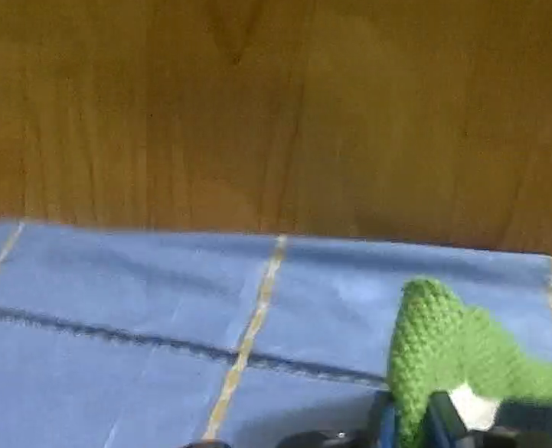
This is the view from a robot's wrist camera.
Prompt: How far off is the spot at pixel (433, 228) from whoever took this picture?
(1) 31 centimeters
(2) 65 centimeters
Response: 1

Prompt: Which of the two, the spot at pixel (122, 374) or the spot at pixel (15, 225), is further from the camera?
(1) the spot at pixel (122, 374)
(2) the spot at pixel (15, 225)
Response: 2

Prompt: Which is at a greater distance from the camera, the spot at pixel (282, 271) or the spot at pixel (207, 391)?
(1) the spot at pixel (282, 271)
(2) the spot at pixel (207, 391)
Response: 1

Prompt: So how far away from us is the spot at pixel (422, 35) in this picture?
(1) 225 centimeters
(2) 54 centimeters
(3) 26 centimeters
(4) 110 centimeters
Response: 3

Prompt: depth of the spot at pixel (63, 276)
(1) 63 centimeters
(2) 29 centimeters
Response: 2

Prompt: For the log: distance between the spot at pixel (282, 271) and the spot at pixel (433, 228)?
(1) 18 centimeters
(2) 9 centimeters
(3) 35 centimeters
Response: 2

